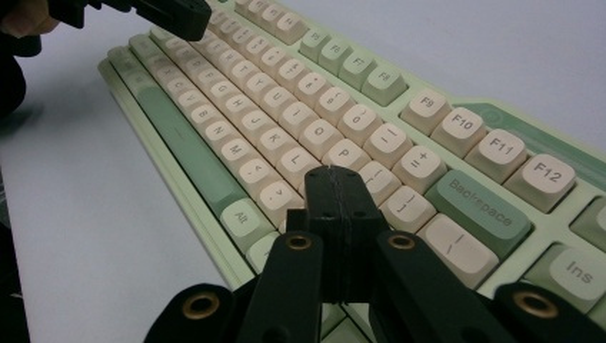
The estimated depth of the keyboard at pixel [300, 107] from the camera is 16.9cm.
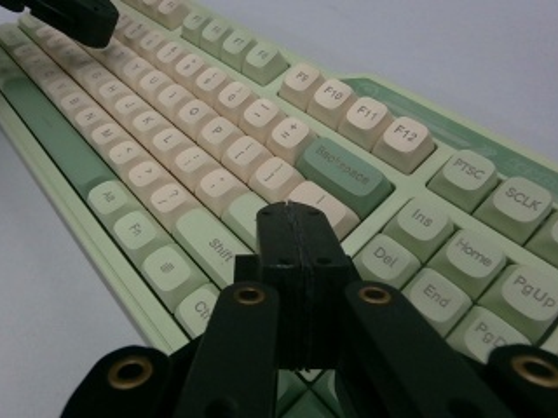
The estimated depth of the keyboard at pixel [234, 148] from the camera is 16.5cm.
